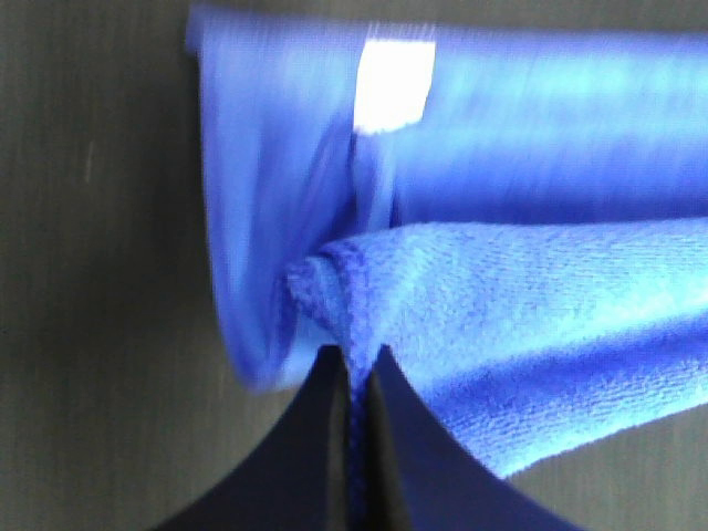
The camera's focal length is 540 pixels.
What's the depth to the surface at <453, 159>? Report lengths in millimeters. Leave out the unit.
197

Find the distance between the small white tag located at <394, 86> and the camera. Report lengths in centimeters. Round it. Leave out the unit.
19

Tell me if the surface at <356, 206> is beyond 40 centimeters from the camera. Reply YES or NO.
NO.

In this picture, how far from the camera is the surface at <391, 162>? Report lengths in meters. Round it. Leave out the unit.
0.19

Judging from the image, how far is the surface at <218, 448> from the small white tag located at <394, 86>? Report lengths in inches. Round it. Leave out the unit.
5

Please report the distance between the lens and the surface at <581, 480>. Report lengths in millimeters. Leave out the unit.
250

